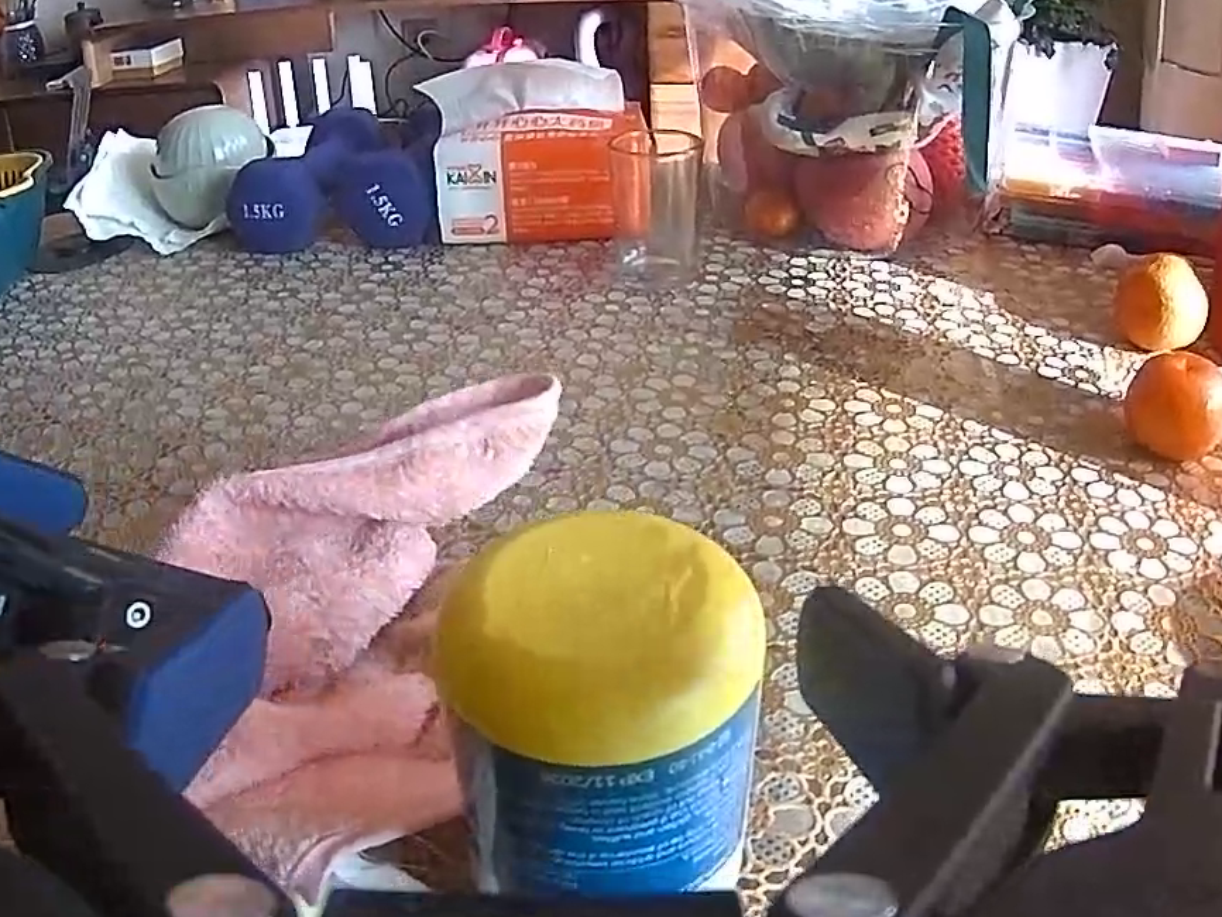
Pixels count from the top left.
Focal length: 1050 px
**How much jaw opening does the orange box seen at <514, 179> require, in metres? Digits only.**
0.109

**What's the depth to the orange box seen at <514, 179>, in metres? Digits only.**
0.634

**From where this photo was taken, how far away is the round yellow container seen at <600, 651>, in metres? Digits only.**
0.172

